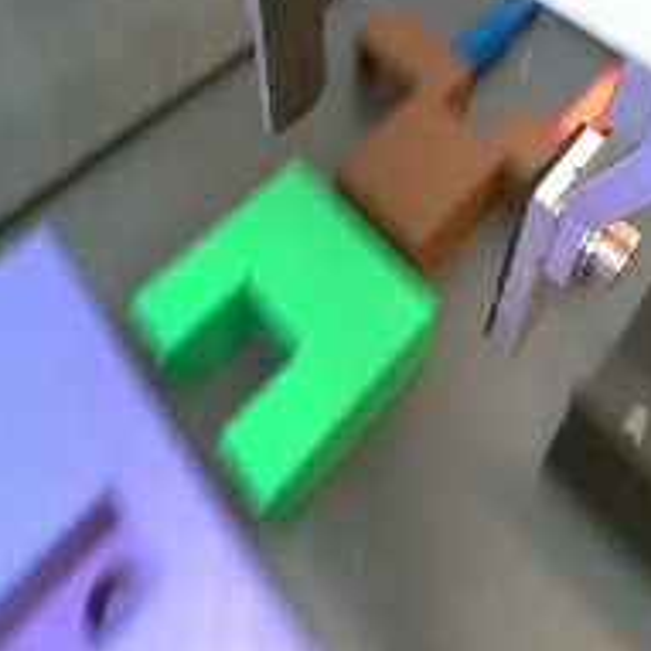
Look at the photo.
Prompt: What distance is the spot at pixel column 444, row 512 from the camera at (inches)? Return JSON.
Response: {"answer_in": 9.0}

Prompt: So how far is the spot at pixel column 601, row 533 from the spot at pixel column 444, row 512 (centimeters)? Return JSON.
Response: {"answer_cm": 6.7}

